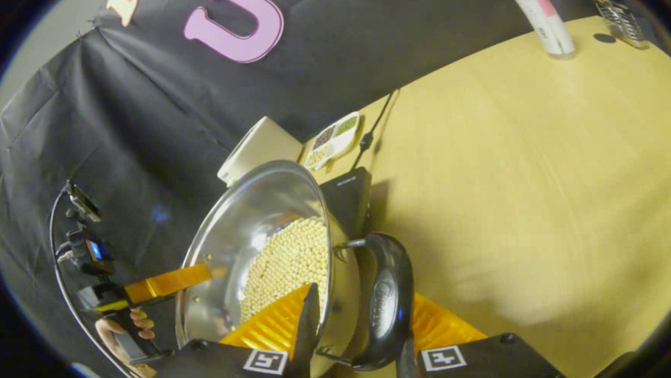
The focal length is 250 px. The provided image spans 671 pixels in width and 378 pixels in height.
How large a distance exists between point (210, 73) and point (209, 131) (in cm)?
26.8

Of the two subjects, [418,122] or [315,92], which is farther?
[315,92]

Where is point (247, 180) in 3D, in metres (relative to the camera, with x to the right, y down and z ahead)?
(-0.116, -0.012, 0.312)

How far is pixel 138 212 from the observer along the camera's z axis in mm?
627

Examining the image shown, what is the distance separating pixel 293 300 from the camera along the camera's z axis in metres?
0.117

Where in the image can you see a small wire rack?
(622, 22)

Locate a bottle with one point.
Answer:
[543,14]

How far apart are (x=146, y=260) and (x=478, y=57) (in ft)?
3.975

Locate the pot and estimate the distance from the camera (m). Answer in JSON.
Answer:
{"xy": [255, 225], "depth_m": 0.333}

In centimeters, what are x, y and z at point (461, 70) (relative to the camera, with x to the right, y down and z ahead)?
(26.1, -28.4, 41.0)

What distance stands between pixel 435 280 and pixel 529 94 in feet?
1.039

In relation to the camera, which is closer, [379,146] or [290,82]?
[379,146]

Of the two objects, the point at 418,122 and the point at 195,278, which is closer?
the point at 195,278

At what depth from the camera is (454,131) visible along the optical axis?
1.072 feet

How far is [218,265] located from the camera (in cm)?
32.2

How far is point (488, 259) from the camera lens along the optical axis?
0.182m

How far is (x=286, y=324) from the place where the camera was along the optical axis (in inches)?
3.69

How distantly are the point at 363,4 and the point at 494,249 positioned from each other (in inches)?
21.38

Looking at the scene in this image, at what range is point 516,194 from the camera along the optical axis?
0.195m

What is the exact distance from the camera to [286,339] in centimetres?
8.2
